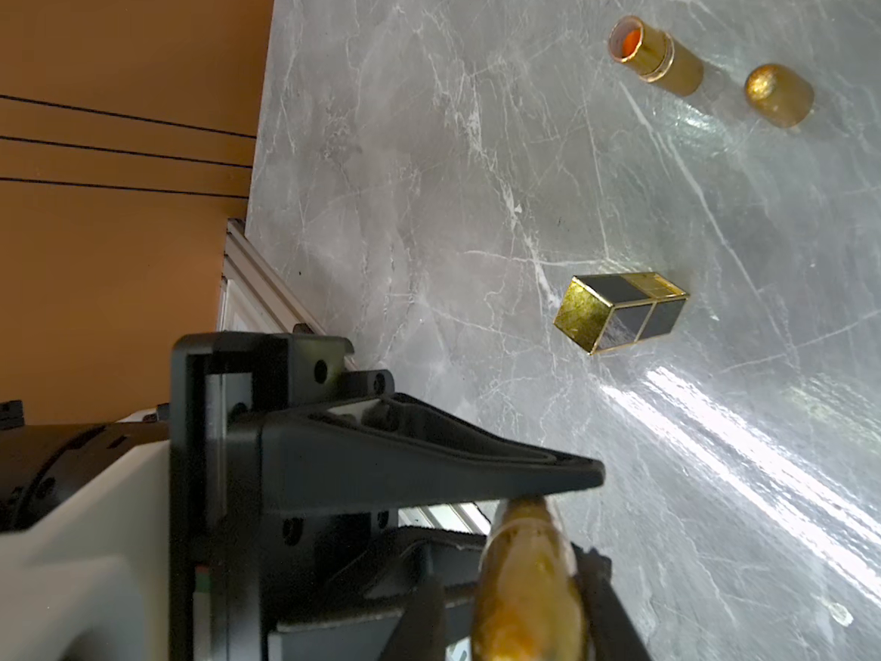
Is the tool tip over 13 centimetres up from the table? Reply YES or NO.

YES

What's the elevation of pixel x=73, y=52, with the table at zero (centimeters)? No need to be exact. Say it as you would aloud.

fifteen centimetres

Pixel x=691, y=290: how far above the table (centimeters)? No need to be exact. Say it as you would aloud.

zero centimetres

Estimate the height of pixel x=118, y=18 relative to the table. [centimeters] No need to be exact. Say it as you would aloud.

twelve centimetres

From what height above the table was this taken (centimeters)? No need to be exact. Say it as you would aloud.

twenty-five centimetres

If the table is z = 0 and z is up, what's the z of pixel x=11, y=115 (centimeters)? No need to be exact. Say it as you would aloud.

twenty centimetres

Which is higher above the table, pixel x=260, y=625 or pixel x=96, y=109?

pixel x=260, y=625

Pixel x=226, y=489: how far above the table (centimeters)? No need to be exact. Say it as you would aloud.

twenty-one centimetres

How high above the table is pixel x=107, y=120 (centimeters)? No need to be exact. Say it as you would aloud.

twelve centimetres

